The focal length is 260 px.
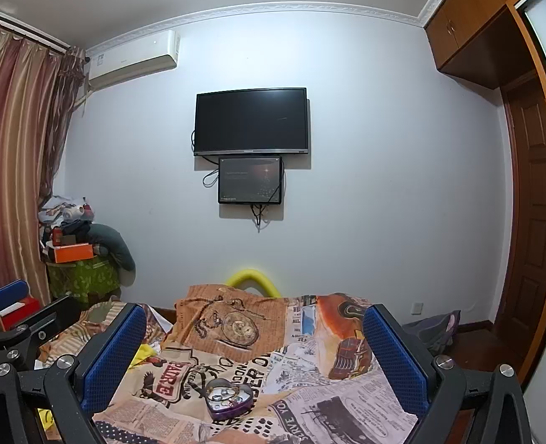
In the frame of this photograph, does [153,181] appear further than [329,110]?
Yes

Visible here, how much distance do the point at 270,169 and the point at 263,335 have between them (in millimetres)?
1009

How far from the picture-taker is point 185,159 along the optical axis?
5.447 feet

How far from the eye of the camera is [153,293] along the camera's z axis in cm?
175.6

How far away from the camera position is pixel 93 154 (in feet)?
5.658

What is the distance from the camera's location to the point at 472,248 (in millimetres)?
1523

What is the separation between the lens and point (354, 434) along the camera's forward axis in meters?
0.318

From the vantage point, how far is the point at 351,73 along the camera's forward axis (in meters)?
1.521

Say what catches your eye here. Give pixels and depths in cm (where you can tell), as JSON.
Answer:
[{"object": "wooden door", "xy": [532, 216]}, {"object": "cluttered stand", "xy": [81, 268], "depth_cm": 131.5}, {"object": "bedspread", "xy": [302, 414], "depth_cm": 36.9}]

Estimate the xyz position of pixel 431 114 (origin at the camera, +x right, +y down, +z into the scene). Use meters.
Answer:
(1.152, -0.778, 1.488)

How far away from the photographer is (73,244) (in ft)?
4.304

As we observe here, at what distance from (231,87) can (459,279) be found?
2.153m

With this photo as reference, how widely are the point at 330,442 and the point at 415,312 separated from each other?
164.4 centimetres

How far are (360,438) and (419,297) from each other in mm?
1582

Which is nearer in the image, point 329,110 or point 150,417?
point 150,417

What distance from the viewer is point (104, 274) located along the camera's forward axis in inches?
60.68

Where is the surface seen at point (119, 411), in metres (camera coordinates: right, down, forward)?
(-0.297, 0.376, 0.342)

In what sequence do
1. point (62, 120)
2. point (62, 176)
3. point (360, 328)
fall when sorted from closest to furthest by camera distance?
point (360, 328) < point (62, 120) < point (62, 176)
